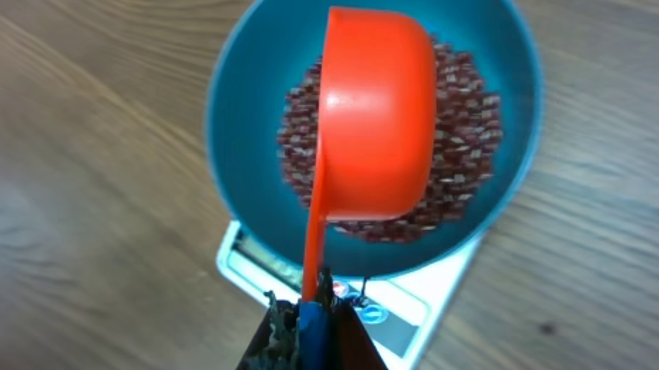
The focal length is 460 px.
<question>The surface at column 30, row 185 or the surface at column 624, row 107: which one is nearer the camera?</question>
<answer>the surface at column 624, row 107</answer>
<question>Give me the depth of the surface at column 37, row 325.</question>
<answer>0.419 m</answer>
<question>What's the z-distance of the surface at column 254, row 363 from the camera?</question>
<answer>0.066 m</answer>
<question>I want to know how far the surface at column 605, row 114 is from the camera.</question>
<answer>0.272 m</answer>
